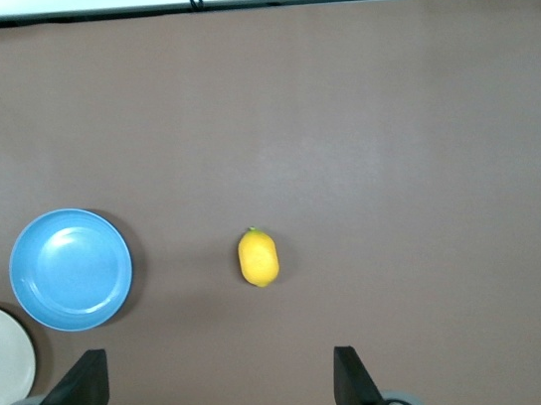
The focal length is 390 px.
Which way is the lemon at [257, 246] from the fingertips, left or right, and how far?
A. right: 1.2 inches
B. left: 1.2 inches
A.
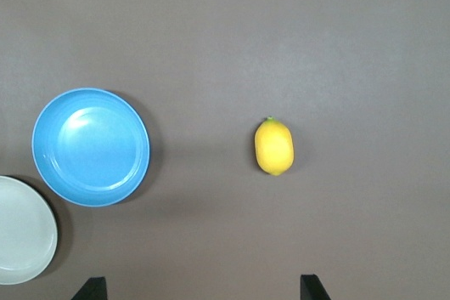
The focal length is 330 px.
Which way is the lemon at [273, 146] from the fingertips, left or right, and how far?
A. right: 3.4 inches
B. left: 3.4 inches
A.
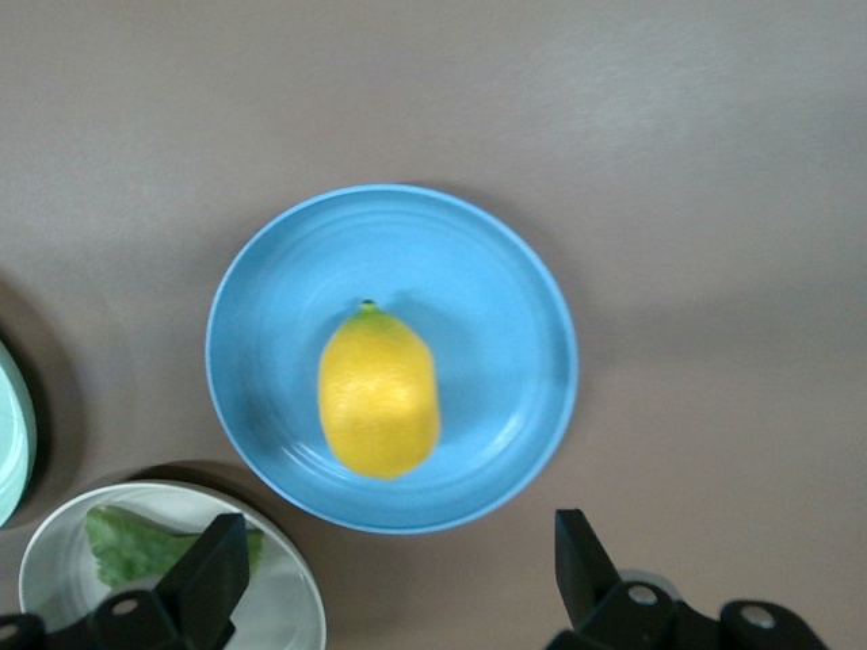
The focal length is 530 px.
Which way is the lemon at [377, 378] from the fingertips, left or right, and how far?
Left: 0.6 inches
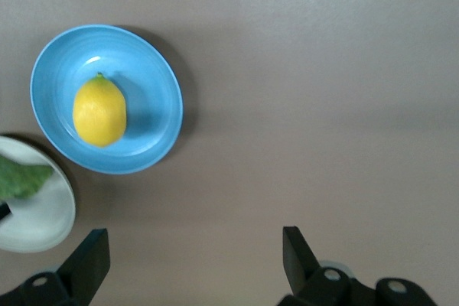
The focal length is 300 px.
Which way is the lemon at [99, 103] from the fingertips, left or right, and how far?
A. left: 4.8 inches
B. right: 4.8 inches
A.
